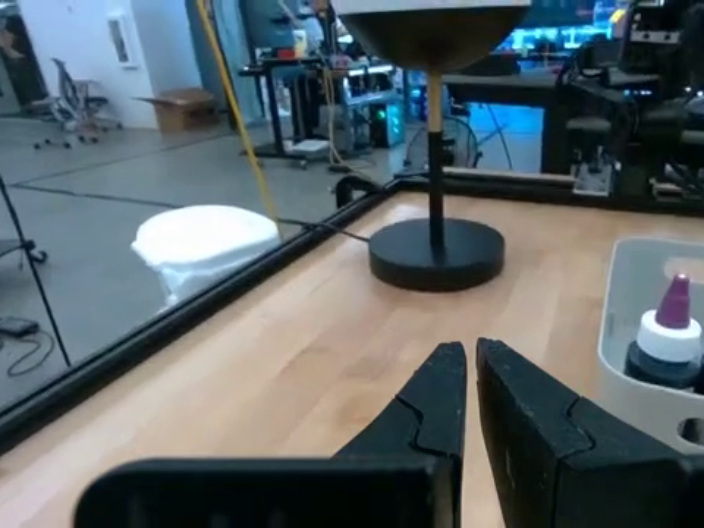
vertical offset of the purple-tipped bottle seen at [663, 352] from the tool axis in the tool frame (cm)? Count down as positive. 6.3
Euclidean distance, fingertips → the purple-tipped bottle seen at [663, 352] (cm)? 16.6
